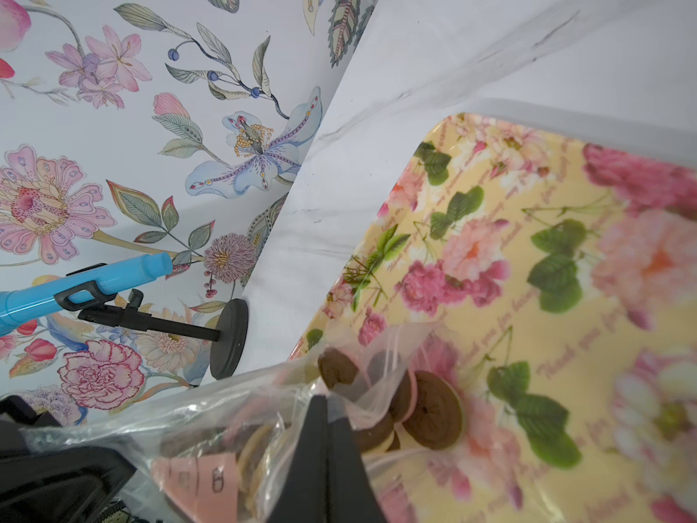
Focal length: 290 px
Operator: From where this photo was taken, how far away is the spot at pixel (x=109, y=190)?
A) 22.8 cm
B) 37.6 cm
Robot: B) 37.6 cm
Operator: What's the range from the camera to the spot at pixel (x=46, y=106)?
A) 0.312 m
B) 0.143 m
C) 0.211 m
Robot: A) 0.312 m
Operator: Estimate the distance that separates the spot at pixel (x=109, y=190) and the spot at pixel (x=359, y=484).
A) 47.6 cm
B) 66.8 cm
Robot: A) 47.6 cm
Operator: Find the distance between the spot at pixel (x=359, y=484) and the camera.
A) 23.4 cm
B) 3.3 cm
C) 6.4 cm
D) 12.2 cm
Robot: C) 6.4 cm
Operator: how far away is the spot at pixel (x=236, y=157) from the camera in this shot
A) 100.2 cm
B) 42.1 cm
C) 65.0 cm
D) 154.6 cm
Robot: B) 42.1 cm
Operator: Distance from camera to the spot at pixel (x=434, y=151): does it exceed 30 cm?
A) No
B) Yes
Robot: A) No
